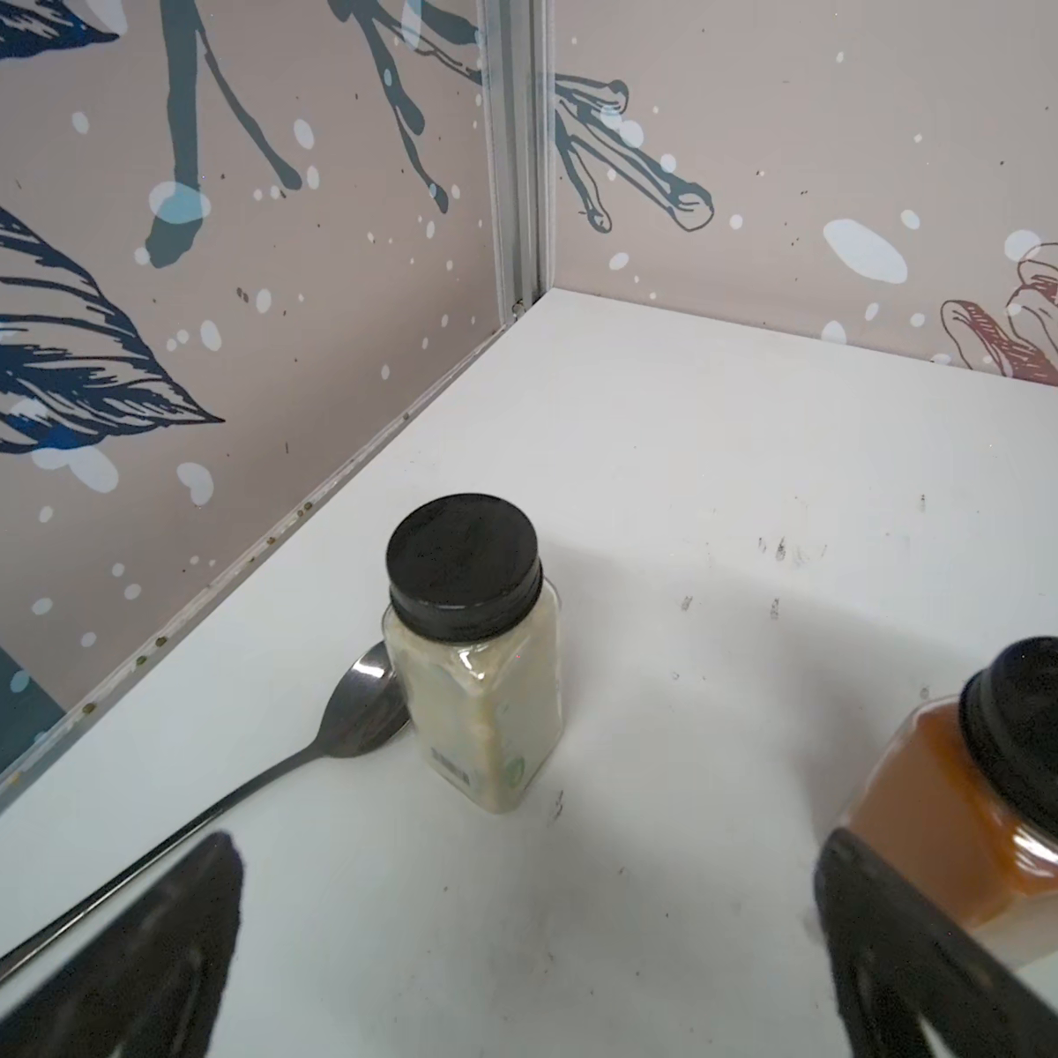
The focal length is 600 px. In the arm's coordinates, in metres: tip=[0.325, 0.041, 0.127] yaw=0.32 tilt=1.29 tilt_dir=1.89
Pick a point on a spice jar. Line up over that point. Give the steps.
Spice jar: at (471, 614)
Going straight down, the gripper lands at: (528, 1022)
Gap right in the picture ≈ -0.013 m
Gap up in the picture ≈ 0.060 m
Picture right, in the arm's axes = (cos(yaw), sin(yaw)) = (cos(0.32), sin(0.32)) = (0.949, 0.315)
Picture up, in the arm's axes = (-sin(yaw), cos(yaw)) = (-0.315, 0.949)
Move = gap right × picture right + gap up × picture up = -0.013 × (0.949, 0.315) + 0.060 × (-0.315, 0.949) = (-0.031, 0.053) m
Goal = tip + move = (0.325, 0.041) + (-0.031, 0.053) = (0.294, 0.094) m
Distance to move = √((-0.031)² + 0.053²) = 0.061 m
Already lined up (within 0.02 m)? 0.061 ≥ 0.02, so no
